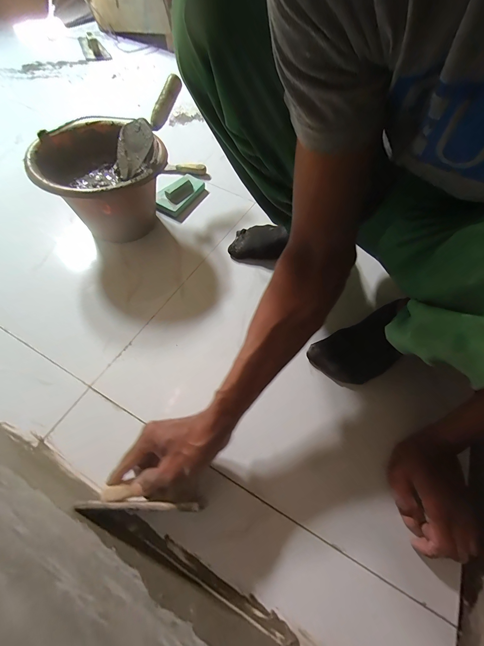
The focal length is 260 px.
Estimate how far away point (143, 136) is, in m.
0.540
